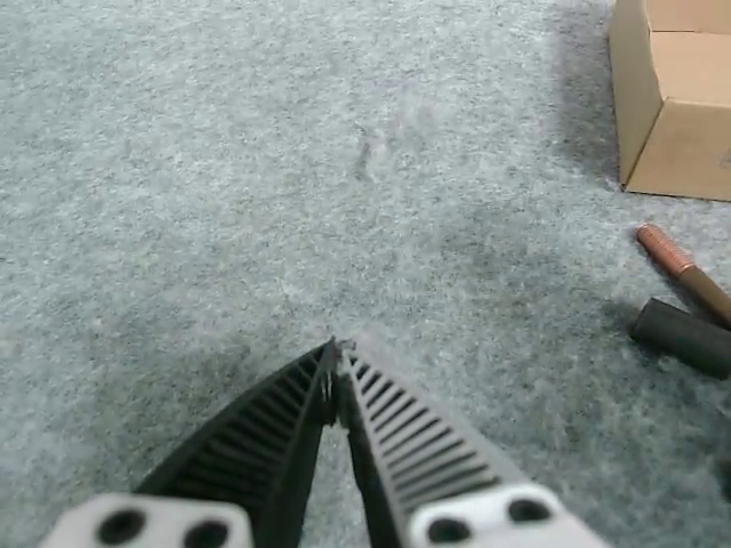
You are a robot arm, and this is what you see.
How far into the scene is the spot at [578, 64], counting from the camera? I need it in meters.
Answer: 0.317
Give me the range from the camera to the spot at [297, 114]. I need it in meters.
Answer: 0.316
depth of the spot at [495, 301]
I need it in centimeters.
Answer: 22.0
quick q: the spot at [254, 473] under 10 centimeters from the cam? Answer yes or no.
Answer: Yes
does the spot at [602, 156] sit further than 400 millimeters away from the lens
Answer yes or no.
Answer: No
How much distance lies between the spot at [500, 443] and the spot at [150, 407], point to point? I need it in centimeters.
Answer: 13.7
